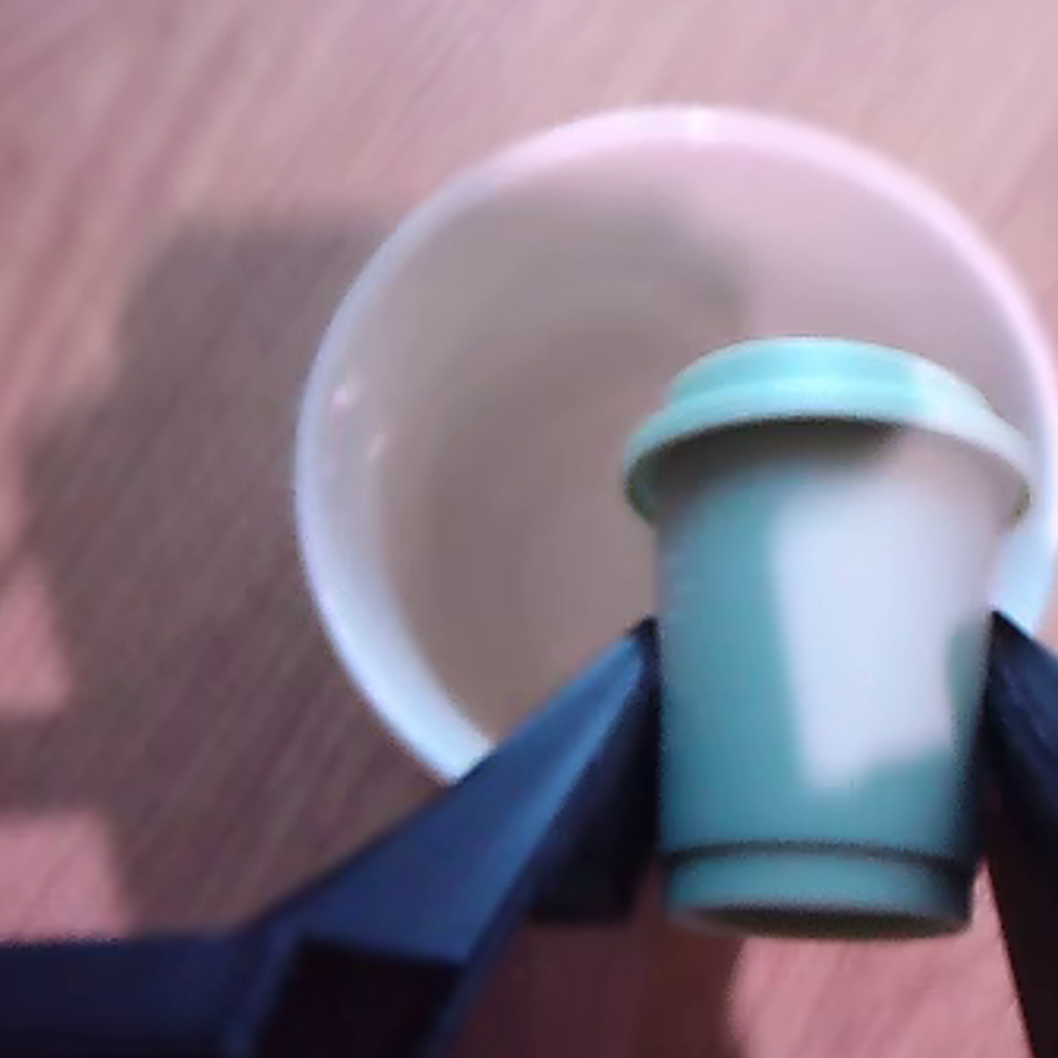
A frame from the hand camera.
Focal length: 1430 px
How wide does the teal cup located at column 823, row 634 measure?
The teal cup located at column 823, row 634 is approximately 2.6 centimeters in width.

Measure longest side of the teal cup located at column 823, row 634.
The actual length of the teal cup located at column 823, row 634 is close to 4.5 centimeters.

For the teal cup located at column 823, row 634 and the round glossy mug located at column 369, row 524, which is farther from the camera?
For the teal cup located at column 823, row 634 versus the round glossy mug located at column 369, row 524, the deeper object is the round glossy mug.

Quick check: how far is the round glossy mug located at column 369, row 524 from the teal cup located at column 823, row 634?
Measured in 3D, the distance from the round glossy mug located at column 369, row 524 to the teal cup located at column 823, row 634 is 6.7 centimeters.

